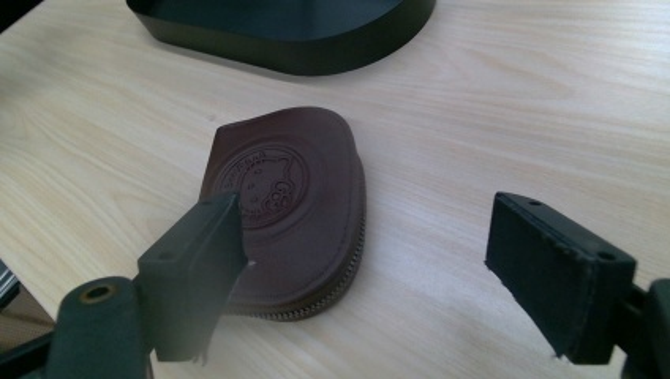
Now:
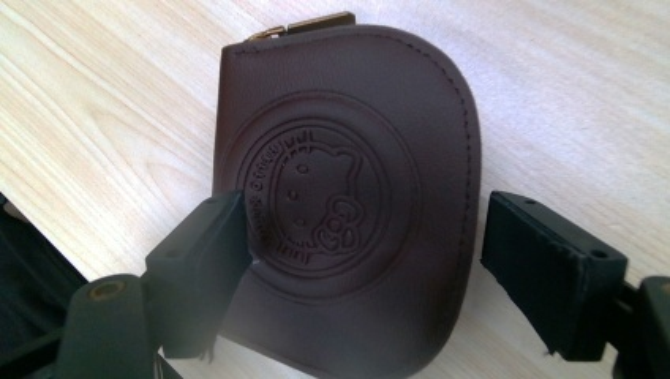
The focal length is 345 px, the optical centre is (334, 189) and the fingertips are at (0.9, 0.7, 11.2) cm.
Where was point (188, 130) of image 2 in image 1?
[184, 194]
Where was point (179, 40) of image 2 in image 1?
[189, 147]
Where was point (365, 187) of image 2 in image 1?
[294, 173]
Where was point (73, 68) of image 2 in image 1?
[109, 173]
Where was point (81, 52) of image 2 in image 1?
[118, 163]
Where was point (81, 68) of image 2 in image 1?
[114, 172]
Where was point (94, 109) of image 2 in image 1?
[116, 194]
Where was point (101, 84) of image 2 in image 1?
[127, 178]
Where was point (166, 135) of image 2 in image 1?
[167, 200]
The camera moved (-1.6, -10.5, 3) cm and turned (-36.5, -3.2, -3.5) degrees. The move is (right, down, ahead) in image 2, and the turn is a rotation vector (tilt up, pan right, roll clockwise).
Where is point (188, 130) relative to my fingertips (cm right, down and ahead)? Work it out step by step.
In image 1: (184, 194)
Lens distortion: small
Corrected for the turn = (184, 194) rotated by (36.5, 3.2, 3.5) degrees = (182, -67)
Shift in y = -67 - 130 = -197 px
Pixels from centre = -67 - 189 = -256 px
Depth = (focal length · move down - pixels from centre · move ahead) / shift = (345 · (-10.5) - (-256) · 3) / (-197) = (-3622.5 - (-768)) / (-197) = -2854.5 / (-197) = 14.5 cm
Right of the camera = (x - centre x) · depth / focal length = (188 - 334) · 14.5 / 345 = -6.1 cm
Down from the camera = (y - centre y) · depth / focal length = (130 - 189) · 14.5 / 345 = -2.5 cm
From the fingertips = (right, down, depth) - fingertips = (-6.1, -2.5, 14.5) - (0.9, 0.7, 11.2) = (-7.0, -3.2, 3.3) cm
If I closed now, would that point be between the fingertips? no
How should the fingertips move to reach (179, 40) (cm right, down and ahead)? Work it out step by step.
In image 1: (189, 147)
Lens distortion: small
Corrected for the turn = (189, 147) rotated by (36.5, 3.2, 3.5) degrees = (175, -146)
Shift in y = -146 - 40 = -186 px
Pixels from centre = -146 - 189 = -335 px
Depth = (focal length · move down - pixels from centre · move ahead) / shift = (345 · (-10.5) - (-335) · 3) / (-186) = (-3622.5 - (-1005)) / (-186) = -2617.5 / (-186) = 14.1 cm
Right of the camera = (x - centre x) · depth / focal length = (179 - 334) · 14.1 / 345 = -6.3 cm
Down from the camera = (y - centre y) · depth / focal length = (40 - 189) · 14.1 / 345 = -6.1 cm
From the fingertips = (right, down, depth) - fingertips = (-6.3, -6.1, 14.1) - (0.9, 0.7, 11.2) = (-7.2, -6.8, 2.9) cm
If I closed now, would that point be between the fingertips? no
